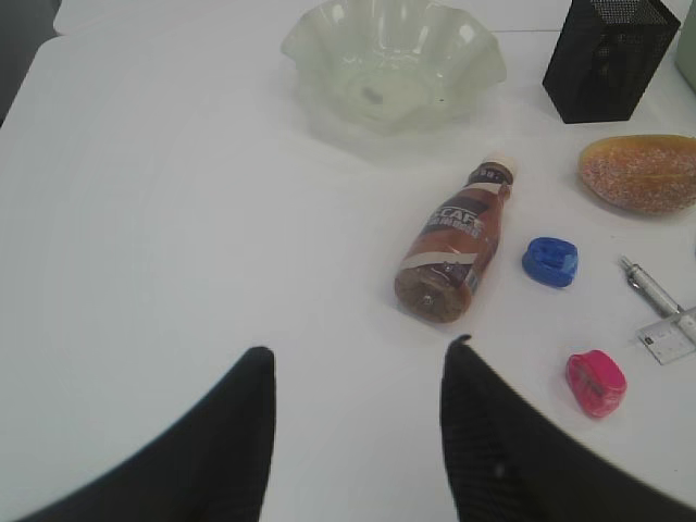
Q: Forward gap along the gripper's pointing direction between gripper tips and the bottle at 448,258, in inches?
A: 9.5 in
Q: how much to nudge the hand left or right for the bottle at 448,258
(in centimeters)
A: Right 6.6 cm
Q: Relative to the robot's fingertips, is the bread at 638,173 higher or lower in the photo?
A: Higher
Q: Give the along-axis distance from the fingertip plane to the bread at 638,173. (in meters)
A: 0.338 m
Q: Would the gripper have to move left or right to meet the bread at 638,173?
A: Right
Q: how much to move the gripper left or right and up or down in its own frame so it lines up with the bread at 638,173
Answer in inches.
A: Right 9.3 in; down 1.3 in
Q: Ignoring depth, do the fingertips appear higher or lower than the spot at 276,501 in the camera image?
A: Higher
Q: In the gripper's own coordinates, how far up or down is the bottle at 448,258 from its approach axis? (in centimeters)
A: Down 7.0 cm
